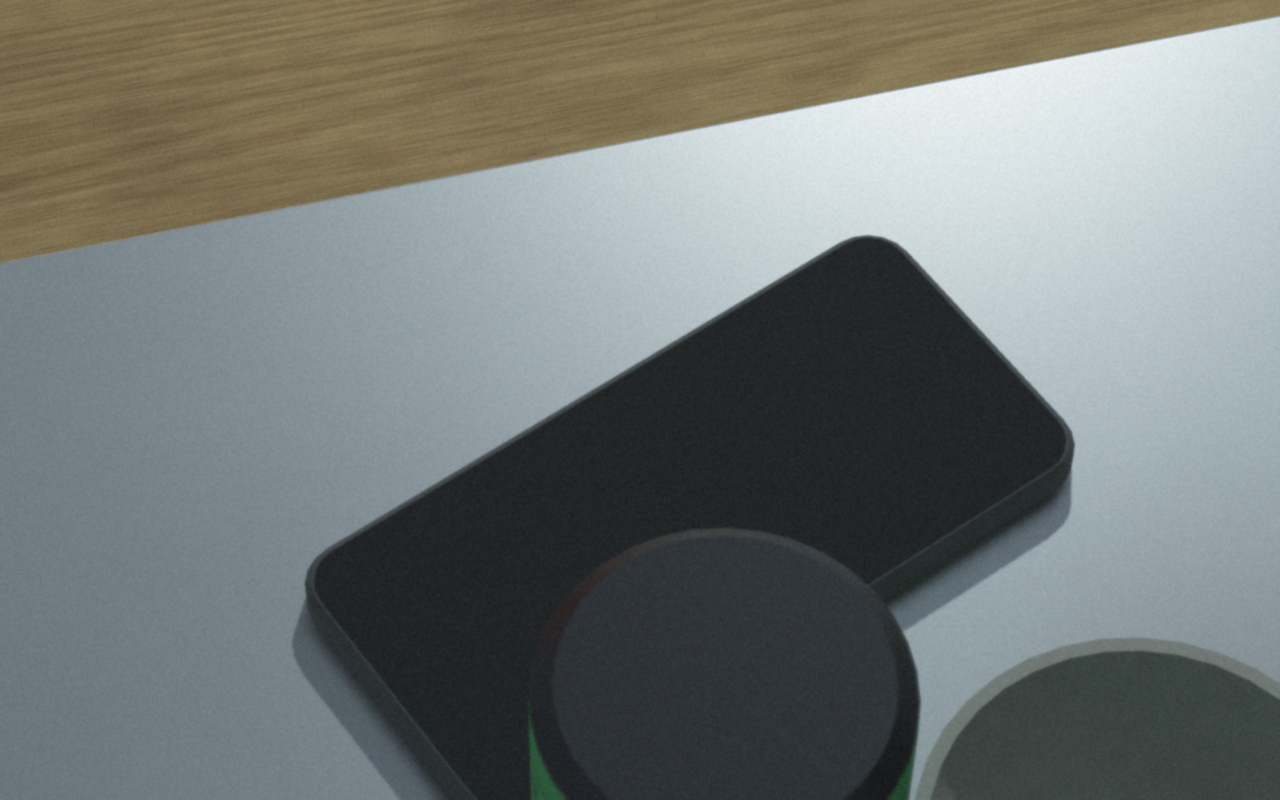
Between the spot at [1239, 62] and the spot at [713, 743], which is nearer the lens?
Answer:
The spot at [713, 743]
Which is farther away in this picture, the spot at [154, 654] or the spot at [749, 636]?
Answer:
The spot at [154, 654]
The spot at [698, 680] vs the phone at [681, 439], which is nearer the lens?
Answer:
The spot at [698, 680]
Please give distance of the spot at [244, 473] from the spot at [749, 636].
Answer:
Approx. 19.2 cm
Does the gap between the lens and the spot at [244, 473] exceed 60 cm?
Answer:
Yes
